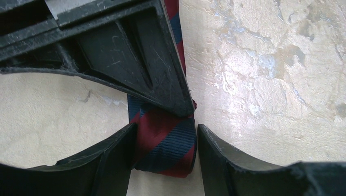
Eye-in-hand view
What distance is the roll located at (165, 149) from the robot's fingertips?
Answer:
roughly 3.0 centimeters
